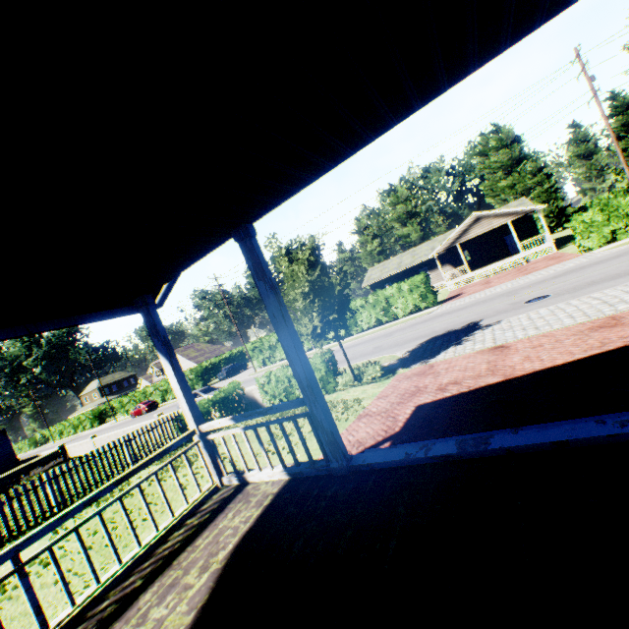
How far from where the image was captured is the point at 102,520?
393 cm

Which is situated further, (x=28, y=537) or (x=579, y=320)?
(x=579, y=320)

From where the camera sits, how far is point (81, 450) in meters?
27.6

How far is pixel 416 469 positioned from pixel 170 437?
41.5ft

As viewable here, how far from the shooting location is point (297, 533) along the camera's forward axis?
3.34 m

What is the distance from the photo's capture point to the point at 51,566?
5832 millimetres

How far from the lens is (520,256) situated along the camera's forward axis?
3153 centimetres

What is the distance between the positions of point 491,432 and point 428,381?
6319mm

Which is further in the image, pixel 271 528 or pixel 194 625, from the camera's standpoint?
pixel 271 528

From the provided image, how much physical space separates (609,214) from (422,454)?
87.3 ft

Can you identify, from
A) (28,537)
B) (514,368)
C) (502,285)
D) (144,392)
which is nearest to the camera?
(28,537)

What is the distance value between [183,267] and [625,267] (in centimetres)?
1847

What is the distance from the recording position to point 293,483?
442 cm

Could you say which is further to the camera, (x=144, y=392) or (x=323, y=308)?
(x=144, y=392)

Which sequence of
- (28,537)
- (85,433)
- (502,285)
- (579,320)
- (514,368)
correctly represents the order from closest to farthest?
(28,537)
(514,368)
(579,320)
(502,285)
(85,433)

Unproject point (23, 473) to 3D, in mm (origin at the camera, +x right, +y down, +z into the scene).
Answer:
(-19965, 10874, 21547)

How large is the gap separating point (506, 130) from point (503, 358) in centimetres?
7719

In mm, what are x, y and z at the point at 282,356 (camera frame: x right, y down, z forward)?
(-3577, 4677, 35219)

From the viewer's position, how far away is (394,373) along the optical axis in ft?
42.0

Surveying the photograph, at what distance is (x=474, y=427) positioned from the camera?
5.64 m

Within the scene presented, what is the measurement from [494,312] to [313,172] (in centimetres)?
1588

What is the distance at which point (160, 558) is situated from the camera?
3.94 meters

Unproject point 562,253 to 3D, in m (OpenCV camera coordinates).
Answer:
(21.59, -5.34, 27.36)
